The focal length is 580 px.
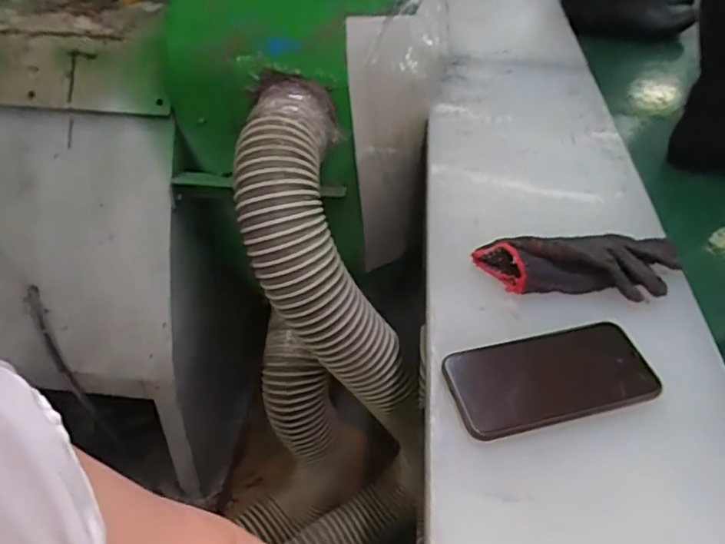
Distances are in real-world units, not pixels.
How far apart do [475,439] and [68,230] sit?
0.751m

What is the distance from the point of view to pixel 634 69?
3.279ft

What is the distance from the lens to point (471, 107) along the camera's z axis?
30.66 inches

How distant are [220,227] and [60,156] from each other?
270mm

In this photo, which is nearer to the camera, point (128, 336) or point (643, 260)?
point (643, 260)

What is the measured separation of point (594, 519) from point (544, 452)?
2.05 inches

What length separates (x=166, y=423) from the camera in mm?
1046

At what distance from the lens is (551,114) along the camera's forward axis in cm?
77.1

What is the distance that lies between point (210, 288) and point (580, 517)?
88.0 cm

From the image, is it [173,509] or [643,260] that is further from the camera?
[643,260]

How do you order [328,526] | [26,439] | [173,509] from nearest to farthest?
[26,439]
[173,509]
[328,526]

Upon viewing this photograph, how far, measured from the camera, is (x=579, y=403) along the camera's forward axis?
43.5cm

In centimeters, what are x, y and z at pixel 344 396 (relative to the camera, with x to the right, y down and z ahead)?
(-3.8, 25.9, 120.7)

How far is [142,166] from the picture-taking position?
0.883m

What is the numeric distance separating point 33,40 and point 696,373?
40.59 inches

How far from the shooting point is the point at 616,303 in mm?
514

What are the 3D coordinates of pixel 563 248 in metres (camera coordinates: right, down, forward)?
(0.186, -0.022, 0.536)

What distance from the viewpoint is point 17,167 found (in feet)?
3.037

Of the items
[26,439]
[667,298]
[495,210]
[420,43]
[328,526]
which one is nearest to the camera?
[26,439]

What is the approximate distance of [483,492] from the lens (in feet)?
1.269

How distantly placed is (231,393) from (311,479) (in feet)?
1.392

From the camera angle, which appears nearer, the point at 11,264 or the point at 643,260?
the point at 643,260

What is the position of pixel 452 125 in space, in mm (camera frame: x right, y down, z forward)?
(114, -185, 731)
